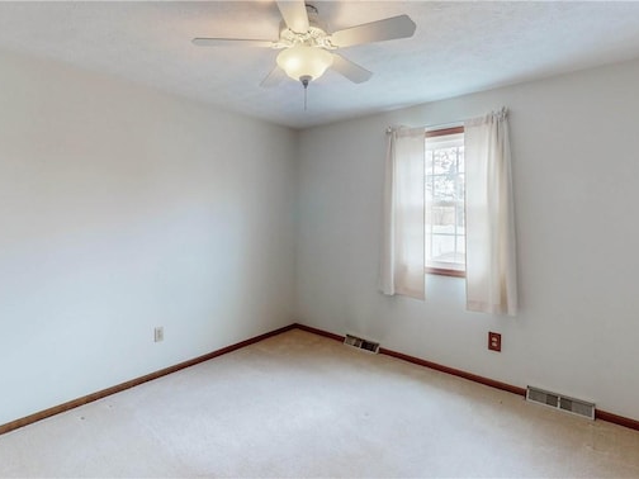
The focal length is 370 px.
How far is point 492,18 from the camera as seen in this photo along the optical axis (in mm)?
1815

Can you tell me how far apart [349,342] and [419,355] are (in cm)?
70

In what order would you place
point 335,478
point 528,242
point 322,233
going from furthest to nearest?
1. point 322,233
2. point 528,242
3. point 335,478

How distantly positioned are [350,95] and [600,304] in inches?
87.9

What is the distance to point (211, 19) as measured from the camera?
180 centimetres

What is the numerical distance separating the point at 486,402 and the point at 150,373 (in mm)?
2481

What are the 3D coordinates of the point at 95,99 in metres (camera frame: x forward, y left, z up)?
(2.50, 1.52, 0.95)

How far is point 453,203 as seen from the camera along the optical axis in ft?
10.1

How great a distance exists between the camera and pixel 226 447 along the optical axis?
2057mm

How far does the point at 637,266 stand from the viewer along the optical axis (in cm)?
231

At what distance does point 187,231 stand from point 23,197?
1.14 meters

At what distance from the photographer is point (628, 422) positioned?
92.1 inches

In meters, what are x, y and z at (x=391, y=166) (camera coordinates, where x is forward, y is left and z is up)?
(3.27, -0.62, 0.63)

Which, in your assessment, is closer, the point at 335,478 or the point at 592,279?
the point at 335,478

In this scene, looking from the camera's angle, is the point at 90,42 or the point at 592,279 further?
the point at 592,279

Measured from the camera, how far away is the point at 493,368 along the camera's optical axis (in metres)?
2.86

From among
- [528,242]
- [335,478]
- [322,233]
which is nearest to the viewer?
[335,478]

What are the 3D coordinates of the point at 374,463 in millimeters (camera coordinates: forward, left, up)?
(1959, -285, -1165)

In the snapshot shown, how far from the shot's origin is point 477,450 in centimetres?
208

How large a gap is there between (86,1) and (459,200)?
8.81ft

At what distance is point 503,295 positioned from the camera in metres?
2.73

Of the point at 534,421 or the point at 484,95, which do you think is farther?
the point at 484,95

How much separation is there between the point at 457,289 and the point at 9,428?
3146 mm
